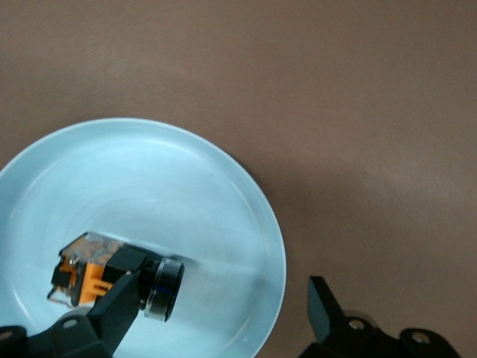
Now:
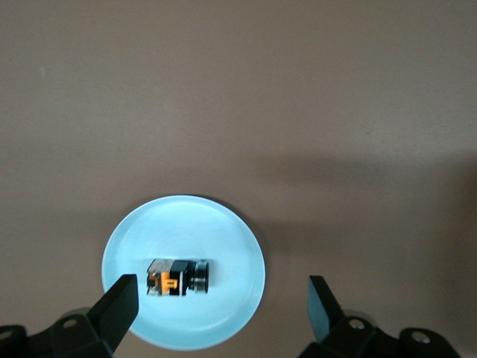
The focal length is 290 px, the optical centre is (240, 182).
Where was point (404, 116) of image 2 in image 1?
out of view
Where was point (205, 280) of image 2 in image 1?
[171, 294]
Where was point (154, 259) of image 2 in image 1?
[86, 233]
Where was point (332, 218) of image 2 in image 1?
[410, 239]
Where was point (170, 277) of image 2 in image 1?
[103, 276]
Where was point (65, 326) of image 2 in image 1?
on the gripper
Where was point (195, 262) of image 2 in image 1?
[160, 259]
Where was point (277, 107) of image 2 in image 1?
[383, 21]
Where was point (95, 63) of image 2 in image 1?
out of view
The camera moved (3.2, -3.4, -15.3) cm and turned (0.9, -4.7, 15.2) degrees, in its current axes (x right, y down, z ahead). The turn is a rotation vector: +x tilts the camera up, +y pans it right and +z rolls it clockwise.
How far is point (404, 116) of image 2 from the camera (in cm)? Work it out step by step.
In image 1: out of view, so can't triangulate
Estimated depth ~ 32.5 cm
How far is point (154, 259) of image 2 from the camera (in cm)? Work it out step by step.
In image 1: (86, 233)
Lens distortion: small
Corrected for the turn = (86, 233) rotated by (-0.9, 4.7, -15.2) degrees = (133, 270)
Shift in x = 133 - 154 = -21 px
Pixels from centre = 133 - 240 = -107 px
Depth = (focal length * move right - pixels from centre * move ahead) / shift = (290 * 3.2 - (-107) * (-15.3)) / (-21) = (928 - 1637.1) / (-21) = -709.1 / (-21) = 33.8 cm
